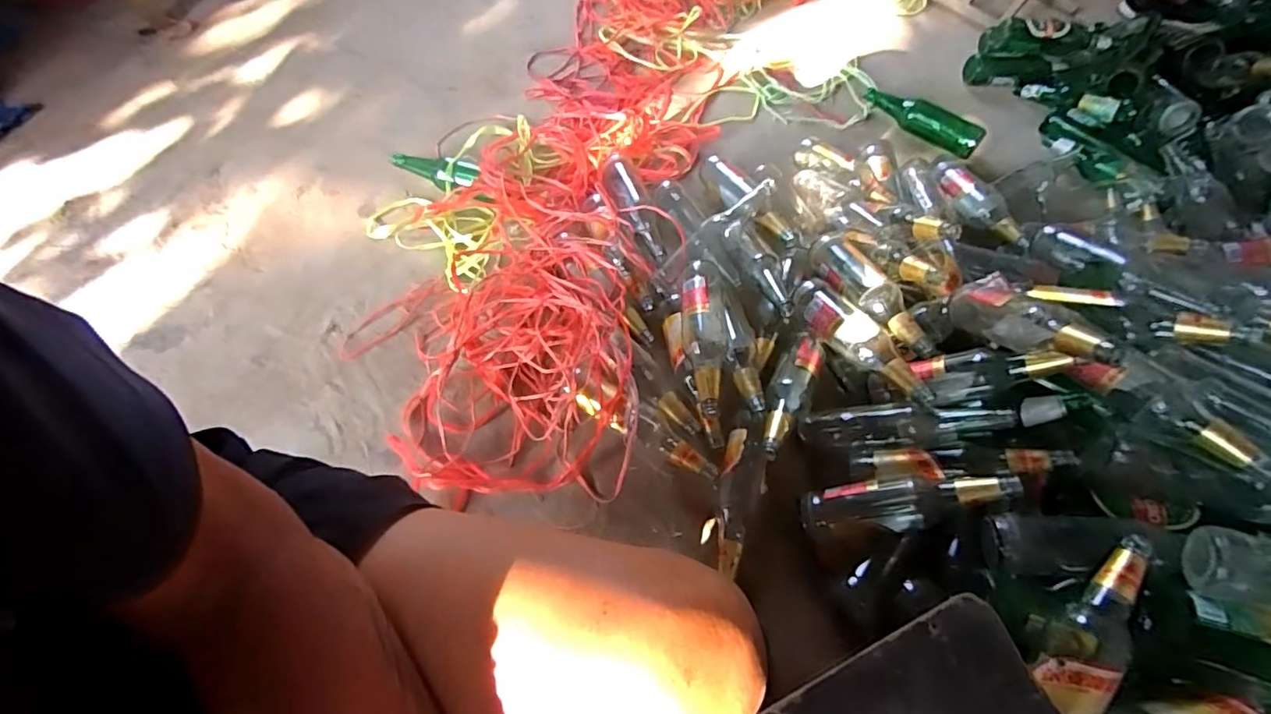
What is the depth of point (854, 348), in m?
0.79
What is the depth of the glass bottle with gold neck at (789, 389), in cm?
82.5
